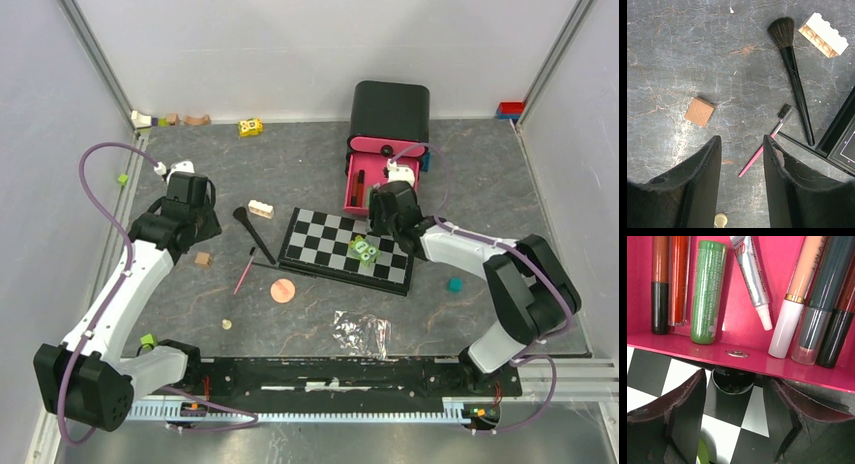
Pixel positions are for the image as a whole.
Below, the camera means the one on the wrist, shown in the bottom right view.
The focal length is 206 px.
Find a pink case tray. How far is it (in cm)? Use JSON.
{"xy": [678, 344], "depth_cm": 14.0}
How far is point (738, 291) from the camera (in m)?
0.149
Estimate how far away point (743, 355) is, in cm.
14.0
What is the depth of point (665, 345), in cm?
13.6
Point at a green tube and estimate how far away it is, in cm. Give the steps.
Location: (708, 291)
Opposite edges: (694, 291), (720, 294)
Span in the image = √((720 − 694)² + (294 − 291)²) = 26 px
Real span ≈ 1.8 cm
Depth = focal length × real span ÷ span in the image = 206 × 1.8 ÷ 26 = 14.3 cm
